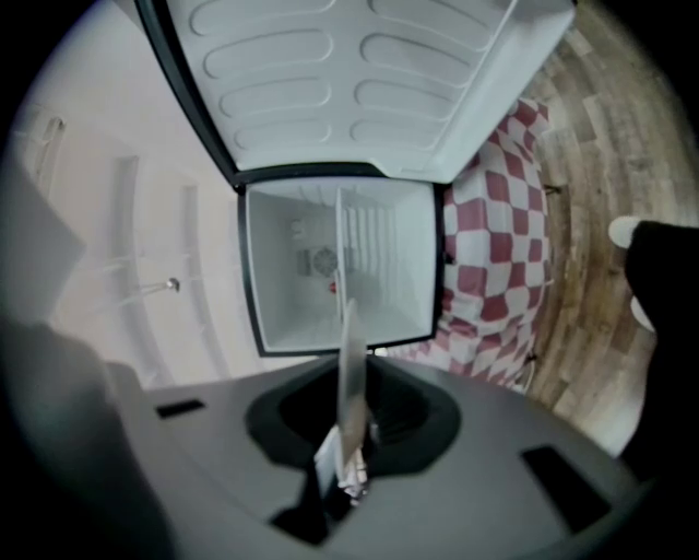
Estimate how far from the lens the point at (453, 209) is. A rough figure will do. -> Looks like 33 cm.
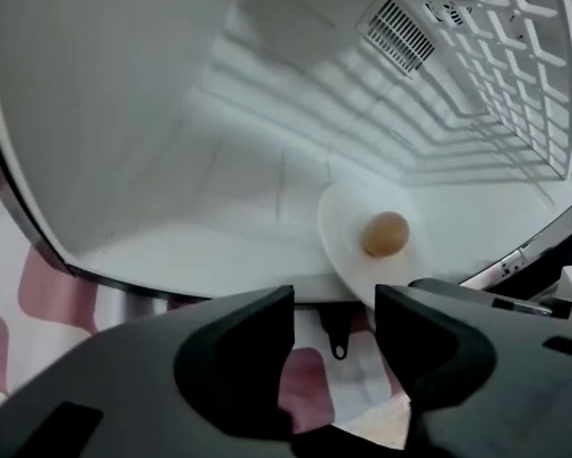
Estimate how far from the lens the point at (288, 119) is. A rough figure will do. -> Looks like 23 cm.
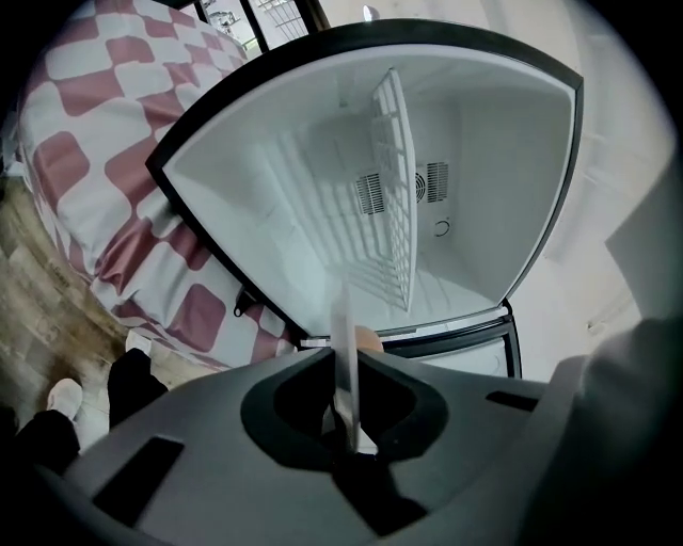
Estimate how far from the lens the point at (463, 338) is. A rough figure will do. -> Looks like 24 cm.
